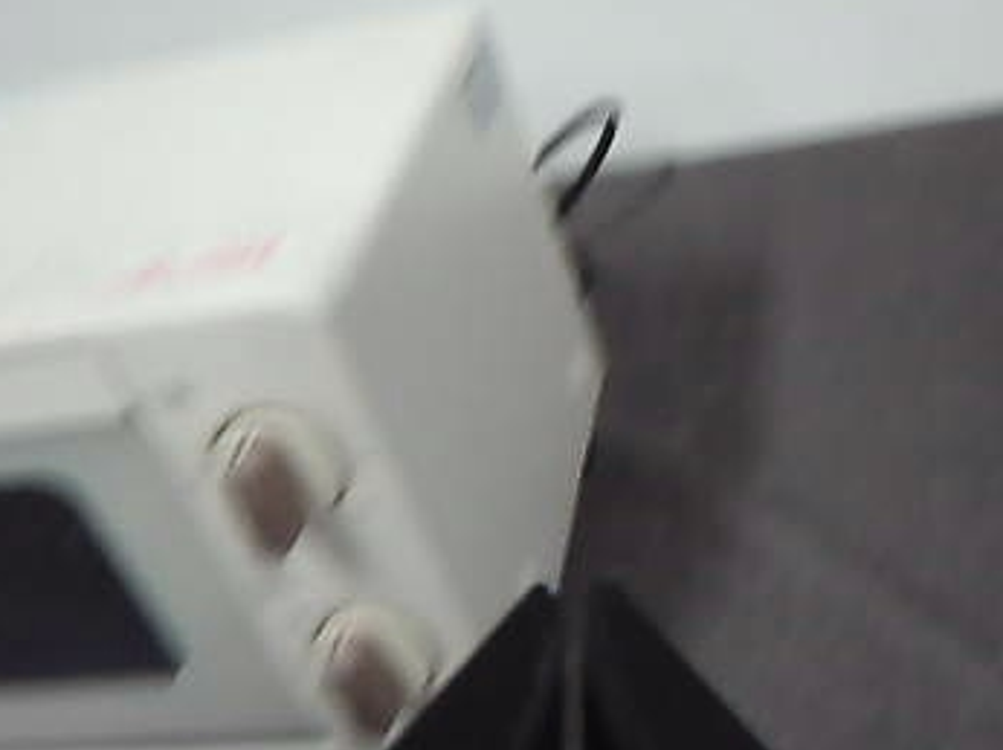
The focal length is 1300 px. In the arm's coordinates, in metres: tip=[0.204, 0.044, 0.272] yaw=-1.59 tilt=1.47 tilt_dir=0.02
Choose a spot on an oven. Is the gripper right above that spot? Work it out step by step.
Oven: at (111, 406)
Going straight down, the gripper lands: below the image
Offset right in the image ≈ -0.141 m
Offset up in the image ≈ 0.192 m
Image right, in the arm's axes = (cos(yaw), sin(yaw)) = (cos(-1.59), sin(-1.59)) = (-0.019, -1.000)
Image up, in the arm's axes = (-sin(yaw), cos(yaw)) = (1.000, -0.019)
Move = offset right × image right + offset up × image up = -0.141 × (-0.019, -1.000) + 0.192 × (1.000, -0.019) = (0.195, 0.137) m
Target = tip + move = (0.204, 0.044) + (0.195, 0.137) = (0.399, 0.181) m
Length of the move = √(0.195² + 0.137²) = 0.238 m
Lined up (within 0.02 m)? 0.238 ≥ 0.02, so no
